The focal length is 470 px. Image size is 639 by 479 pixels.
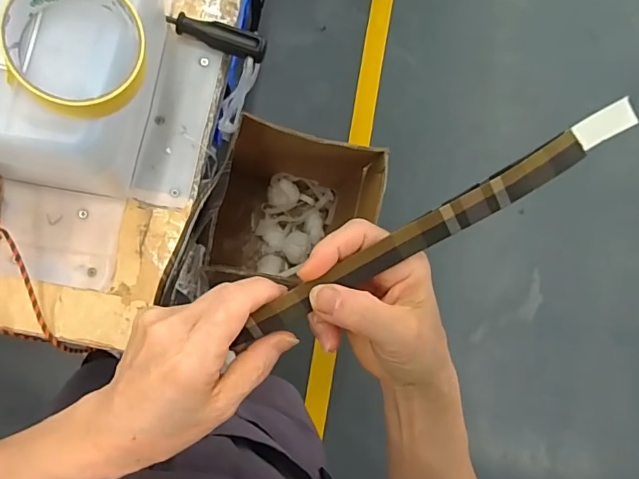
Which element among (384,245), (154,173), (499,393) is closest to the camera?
(384,245)

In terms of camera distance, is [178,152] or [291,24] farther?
[291,24]

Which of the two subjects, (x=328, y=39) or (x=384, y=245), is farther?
(x=328, y=39)

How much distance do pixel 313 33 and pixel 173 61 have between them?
3.435ft

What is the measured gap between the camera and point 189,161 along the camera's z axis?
46.0 cm

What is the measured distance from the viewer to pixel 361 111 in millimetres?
1416

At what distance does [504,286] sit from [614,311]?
0.354m

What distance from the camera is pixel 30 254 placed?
418 millimetres

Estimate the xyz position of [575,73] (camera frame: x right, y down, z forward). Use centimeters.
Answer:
(85.7, -55.9, 170.8)

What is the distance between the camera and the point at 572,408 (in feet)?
4.732

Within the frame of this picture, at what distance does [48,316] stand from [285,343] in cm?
28.6

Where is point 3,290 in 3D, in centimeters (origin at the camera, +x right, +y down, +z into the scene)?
(-29.0, 4.7, 41.2)

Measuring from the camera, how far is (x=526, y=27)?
1725mm

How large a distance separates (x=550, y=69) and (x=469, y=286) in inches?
34.16

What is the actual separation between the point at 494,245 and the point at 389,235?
1242mm

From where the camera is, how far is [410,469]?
309mm

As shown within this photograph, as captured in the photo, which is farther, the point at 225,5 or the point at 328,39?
the point at 328,39

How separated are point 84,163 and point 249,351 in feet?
0.608

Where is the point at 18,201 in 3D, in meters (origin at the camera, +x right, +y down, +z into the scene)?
(-0.279, -0.035, 0.421)

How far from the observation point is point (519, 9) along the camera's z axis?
1.720 metres

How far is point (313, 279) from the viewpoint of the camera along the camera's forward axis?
24.4cm

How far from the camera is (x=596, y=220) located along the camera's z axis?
4.963 ft

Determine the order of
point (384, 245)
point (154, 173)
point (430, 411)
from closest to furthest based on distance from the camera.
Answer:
point (384, 245) → point (430, 411) → point (154, 173)
